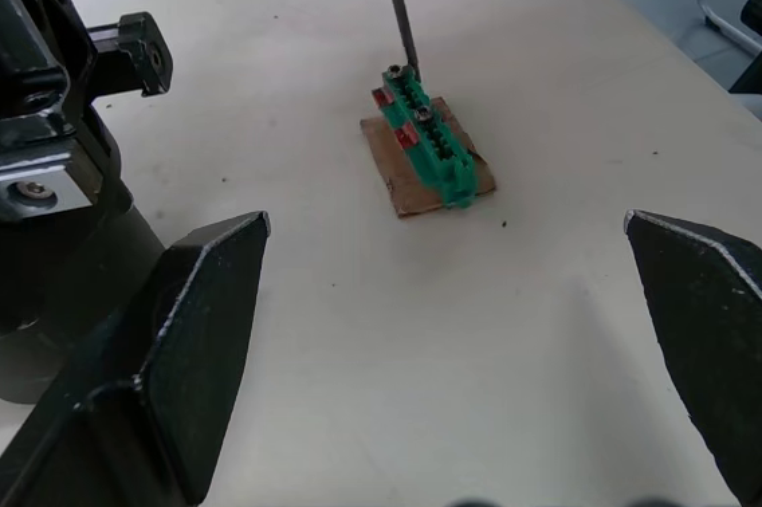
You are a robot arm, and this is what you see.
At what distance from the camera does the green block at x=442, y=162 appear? approximately 5.1 in
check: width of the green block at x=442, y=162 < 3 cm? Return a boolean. true
